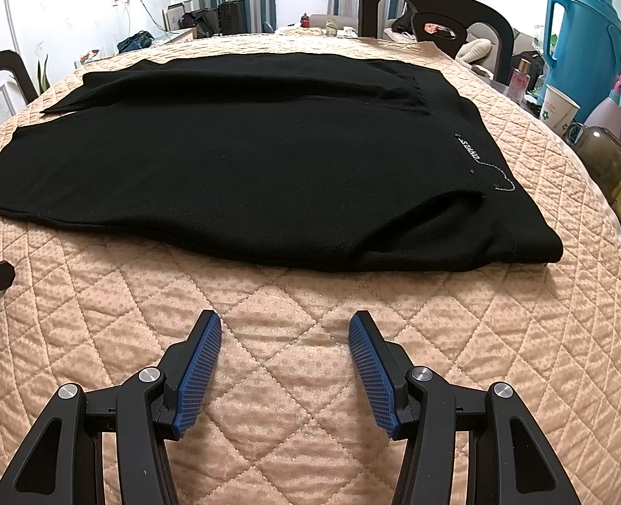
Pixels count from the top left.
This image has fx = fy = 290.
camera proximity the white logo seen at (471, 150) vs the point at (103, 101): white logo seen at (471, 150)
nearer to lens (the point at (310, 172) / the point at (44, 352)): point at (44, 352)
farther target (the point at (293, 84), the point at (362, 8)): point at (362, 8)
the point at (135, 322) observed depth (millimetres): 119
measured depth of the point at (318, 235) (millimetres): 142
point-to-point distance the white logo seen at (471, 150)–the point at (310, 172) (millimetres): 147
